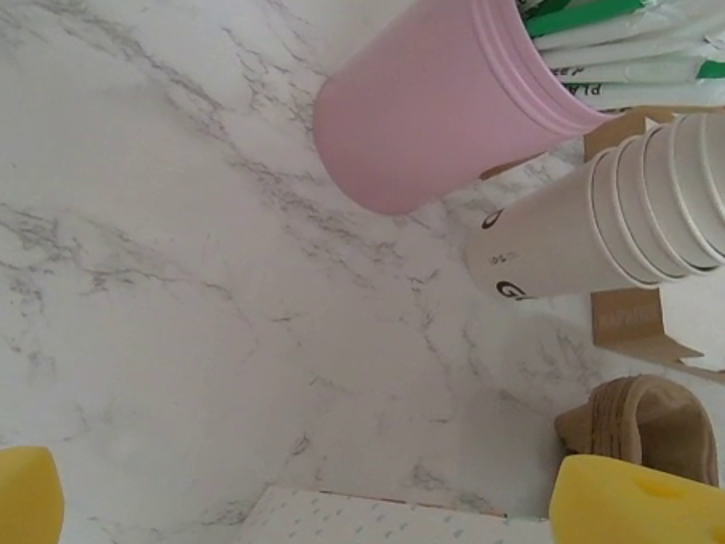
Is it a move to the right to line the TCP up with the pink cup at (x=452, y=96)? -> Yes
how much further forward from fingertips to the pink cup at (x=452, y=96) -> Roughly 251 millimeters ahead of the tips.
